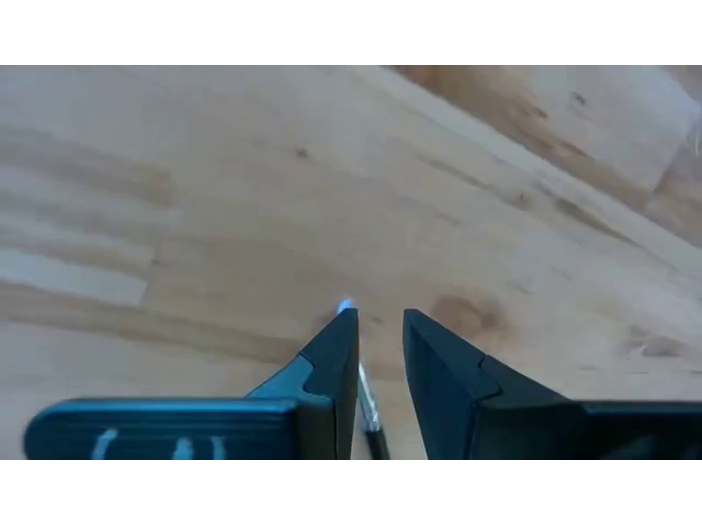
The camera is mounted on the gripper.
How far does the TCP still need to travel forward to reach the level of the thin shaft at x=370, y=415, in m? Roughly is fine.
0.02 metres.
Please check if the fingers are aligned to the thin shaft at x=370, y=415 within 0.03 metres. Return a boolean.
False
